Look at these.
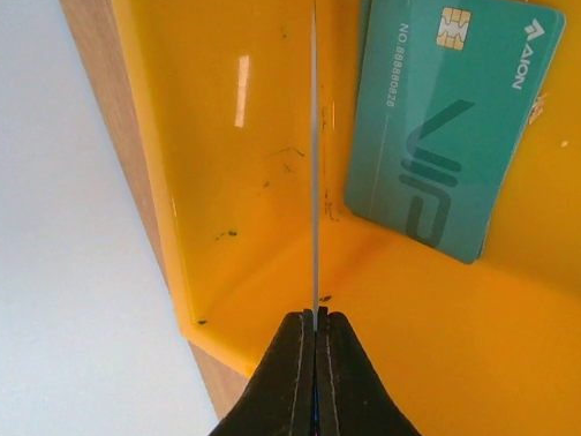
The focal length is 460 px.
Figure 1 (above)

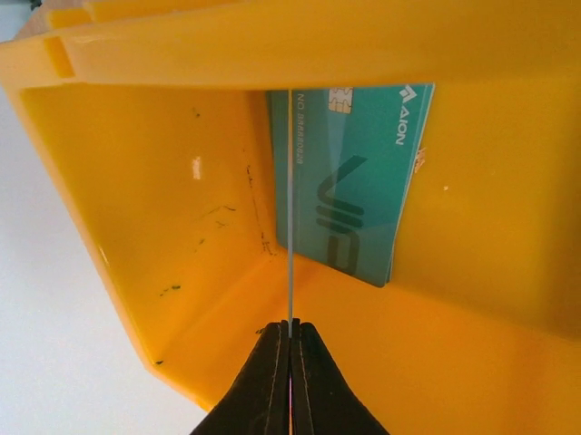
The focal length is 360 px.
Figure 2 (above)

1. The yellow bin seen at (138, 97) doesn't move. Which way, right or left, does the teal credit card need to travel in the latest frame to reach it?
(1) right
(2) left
2
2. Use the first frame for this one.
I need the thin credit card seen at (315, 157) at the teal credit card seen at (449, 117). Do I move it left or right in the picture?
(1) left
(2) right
2
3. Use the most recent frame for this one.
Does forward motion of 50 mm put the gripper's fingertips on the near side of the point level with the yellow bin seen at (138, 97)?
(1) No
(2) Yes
1
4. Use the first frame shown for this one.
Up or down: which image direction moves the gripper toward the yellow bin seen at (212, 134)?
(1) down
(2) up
2
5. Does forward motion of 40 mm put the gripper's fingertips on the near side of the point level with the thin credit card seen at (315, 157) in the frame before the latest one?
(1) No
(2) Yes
2
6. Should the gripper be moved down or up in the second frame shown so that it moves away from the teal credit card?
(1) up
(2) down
2
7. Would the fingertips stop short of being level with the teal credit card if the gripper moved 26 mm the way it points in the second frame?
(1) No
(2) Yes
2
